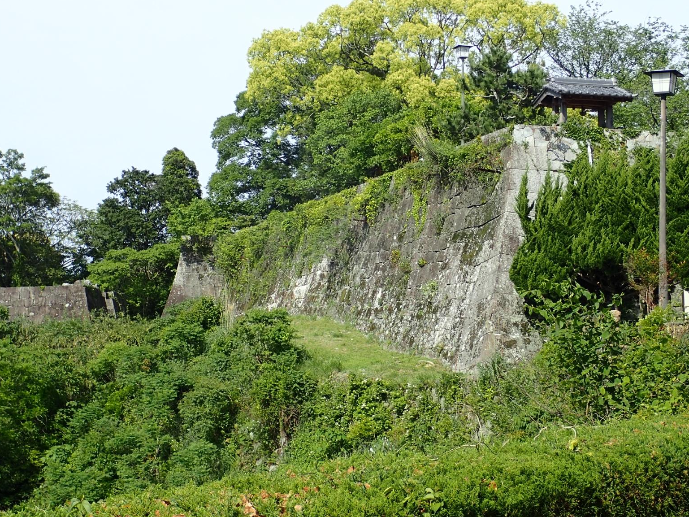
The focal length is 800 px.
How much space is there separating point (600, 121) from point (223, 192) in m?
13.6

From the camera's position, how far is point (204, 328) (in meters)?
16.1

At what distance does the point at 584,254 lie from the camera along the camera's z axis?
10.9 metres

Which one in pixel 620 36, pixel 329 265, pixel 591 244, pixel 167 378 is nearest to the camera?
pixel 591 244

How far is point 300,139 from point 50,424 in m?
14.2

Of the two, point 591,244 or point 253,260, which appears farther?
point 253,260

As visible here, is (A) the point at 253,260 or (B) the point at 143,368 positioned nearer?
(B) the point at 143,368

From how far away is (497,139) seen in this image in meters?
12.5

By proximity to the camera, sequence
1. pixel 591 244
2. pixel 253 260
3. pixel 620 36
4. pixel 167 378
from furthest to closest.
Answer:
pixel 620 36, pixel 253 260, pixel 167 378, pixel 591 244

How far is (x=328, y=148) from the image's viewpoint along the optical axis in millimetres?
22460

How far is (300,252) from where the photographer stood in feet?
62.1

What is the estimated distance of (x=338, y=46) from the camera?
26.3 m

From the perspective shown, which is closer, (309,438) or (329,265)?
(309,438)

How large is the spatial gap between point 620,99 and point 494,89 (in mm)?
2896

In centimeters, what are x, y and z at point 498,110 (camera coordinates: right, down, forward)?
(293, -282, 1527)

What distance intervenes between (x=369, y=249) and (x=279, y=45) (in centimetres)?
1301

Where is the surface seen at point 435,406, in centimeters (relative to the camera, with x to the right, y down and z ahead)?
(117, 191, 1039)

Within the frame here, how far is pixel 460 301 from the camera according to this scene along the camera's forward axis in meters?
12.3

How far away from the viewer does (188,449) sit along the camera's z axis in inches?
447

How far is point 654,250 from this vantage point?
35.7ft

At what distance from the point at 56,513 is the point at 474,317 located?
857 centimetres

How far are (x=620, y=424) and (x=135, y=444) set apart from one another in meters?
8.35

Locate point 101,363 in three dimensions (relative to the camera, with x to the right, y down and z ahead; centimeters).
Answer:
(-500, 216, 1633)
